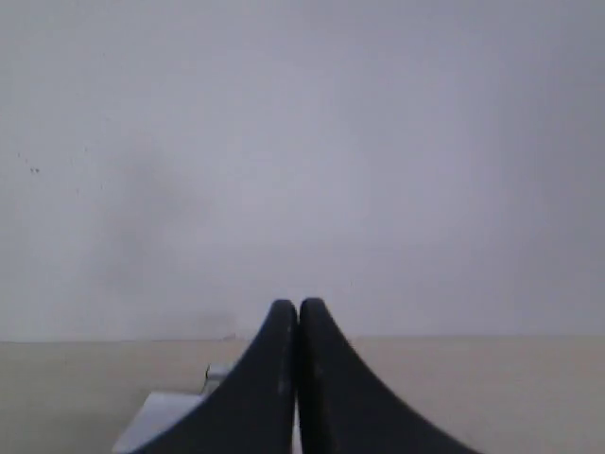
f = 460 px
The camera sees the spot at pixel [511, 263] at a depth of 27.5 inches.
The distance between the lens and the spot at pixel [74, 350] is 31.6 inches.
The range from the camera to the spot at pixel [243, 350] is 29.7 inches.
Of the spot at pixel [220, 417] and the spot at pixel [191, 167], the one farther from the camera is the spot at pixel [191, 167].
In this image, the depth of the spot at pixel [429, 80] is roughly 24.9 inches.
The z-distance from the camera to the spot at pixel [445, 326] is 29.3 inches.
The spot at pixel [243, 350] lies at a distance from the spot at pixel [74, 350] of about 11.7 inches.
